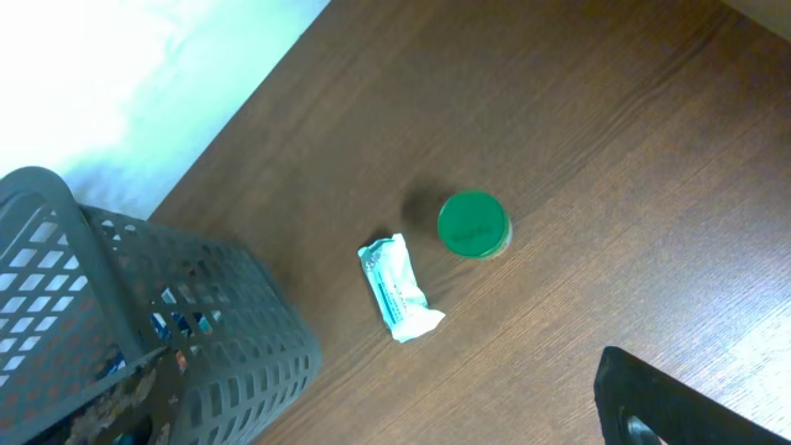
Prompt: In top-left-origin pixel coordinates, would checking whether the y of the green-lidded jar is below the y of the mint-green packet at (410, 319) numerically return true?
Response: yes

Prompt: Would a small rightward step of the gripper, as seen by the wrist camera, shrink its side-to-side gap to the green-lidded jar?
Response: yes

